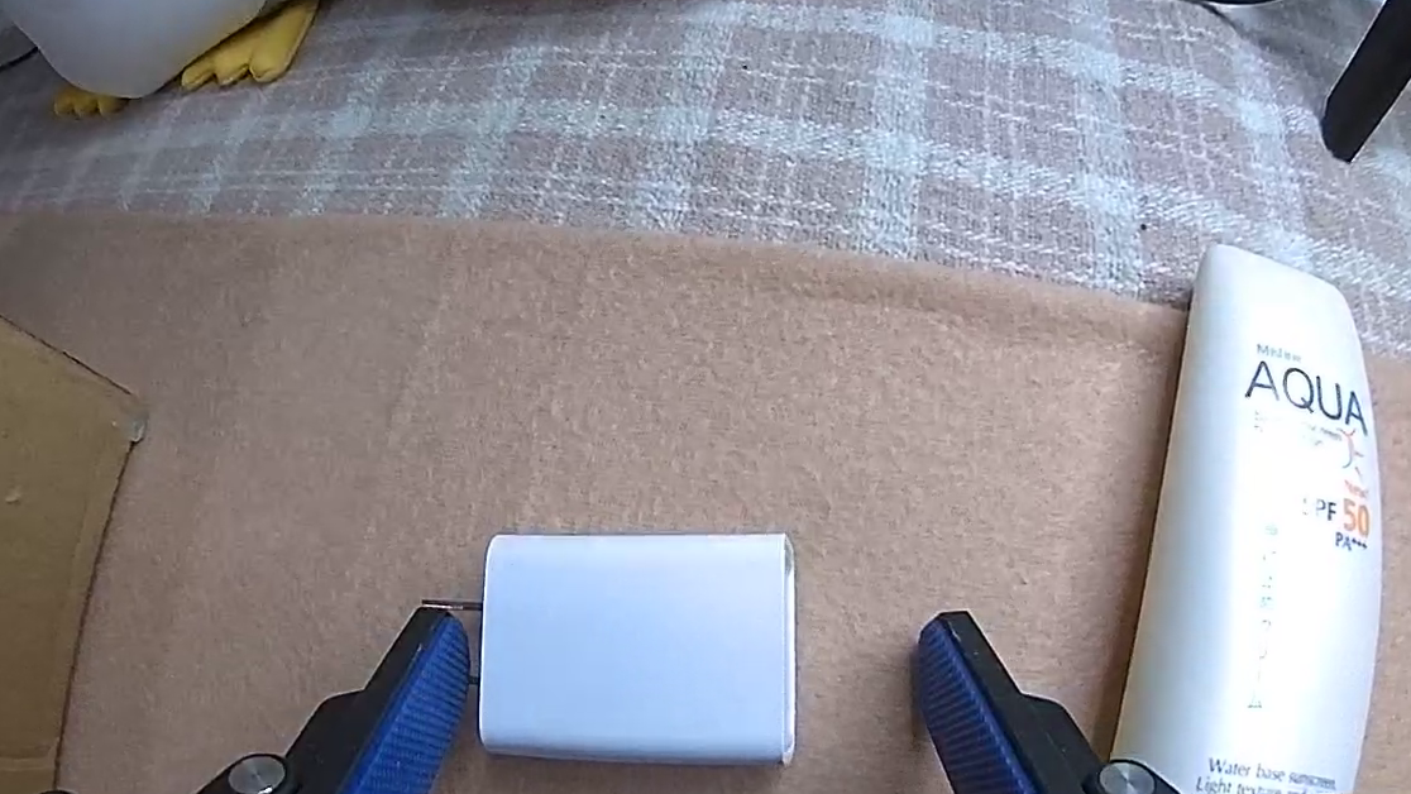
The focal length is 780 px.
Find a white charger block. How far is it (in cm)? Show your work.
Pixel: (618, 647)
Edges: (637, 536), (637, 760)
Size in the image = 760 - 536 = 224 px
Actual size ≈ 3.3 cm
Depth = focal length · actual size / size in the image = 780 · 3.3 / 224 = 11.5 cm
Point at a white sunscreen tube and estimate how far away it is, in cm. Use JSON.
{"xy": [1251, 677], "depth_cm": 8.7}
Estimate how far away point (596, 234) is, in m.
0.161
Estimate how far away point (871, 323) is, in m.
0.144
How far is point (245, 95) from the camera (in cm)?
21.0
